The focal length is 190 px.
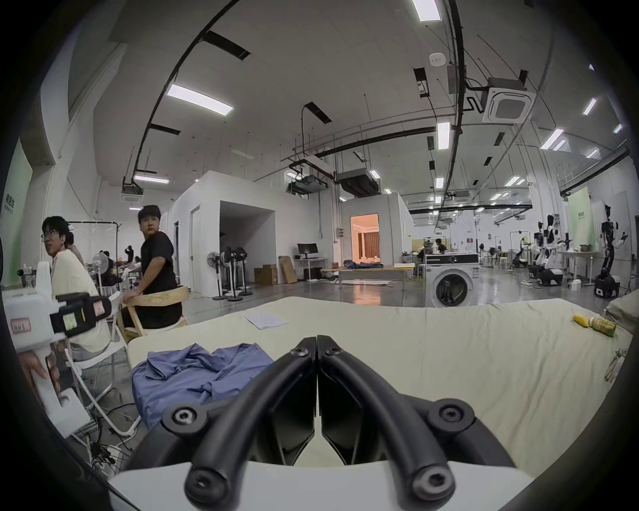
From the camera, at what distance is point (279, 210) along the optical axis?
601.7 cm

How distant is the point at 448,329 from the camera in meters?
0.629

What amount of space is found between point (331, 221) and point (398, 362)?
6.872 meters

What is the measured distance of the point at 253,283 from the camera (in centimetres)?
617.0

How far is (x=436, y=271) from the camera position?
1722 millimetres

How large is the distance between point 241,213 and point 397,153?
278.16 inches

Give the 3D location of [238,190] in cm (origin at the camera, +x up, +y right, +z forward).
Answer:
(180.7, -224.9, 474.7)

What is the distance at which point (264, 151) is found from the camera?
7.087 metres

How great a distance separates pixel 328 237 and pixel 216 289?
448.5 cm

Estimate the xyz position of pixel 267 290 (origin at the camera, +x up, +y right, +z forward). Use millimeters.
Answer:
(-936, -1415, 4889)

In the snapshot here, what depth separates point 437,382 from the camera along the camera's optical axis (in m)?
0.348

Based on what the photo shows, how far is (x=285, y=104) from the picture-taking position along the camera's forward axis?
4.431 metres

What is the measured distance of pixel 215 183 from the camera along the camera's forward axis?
4145 millimetres

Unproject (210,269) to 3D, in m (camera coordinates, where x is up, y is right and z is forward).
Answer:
(-0.315, -2.579, 3.999)

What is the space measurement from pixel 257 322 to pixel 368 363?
569mm

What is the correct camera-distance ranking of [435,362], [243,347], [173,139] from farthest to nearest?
[173,139] → [243,347] → [435,362]

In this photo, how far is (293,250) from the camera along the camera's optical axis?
256.37 inches

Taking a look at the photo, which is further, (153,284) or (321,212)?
(321,212)

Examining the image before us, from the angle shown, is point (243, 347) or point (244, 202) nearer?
point (243, 347)

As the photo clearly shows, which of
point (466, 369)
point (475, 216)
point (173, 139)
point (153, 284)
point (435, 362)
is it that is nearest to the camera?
point (466, 369)

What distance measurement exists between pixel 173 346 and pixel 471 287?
7.669 ft

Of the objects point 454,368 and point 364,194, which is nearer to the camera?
point 454,368

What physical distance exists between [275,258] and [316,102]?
5.033 m
